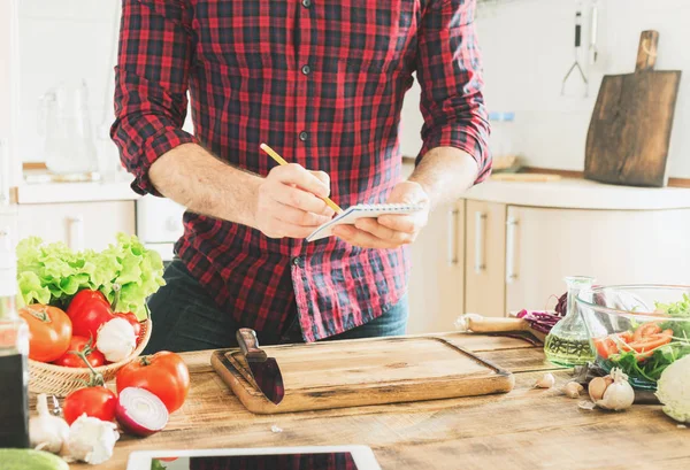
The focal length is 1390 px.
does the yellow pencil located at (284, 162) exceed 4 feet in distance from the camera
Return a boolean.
True

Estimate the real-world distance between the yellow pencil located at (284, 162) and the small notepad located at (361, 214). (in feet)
It's about 0.7 feet.

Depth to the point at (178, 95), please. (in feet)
Looks like 8.2 feet.

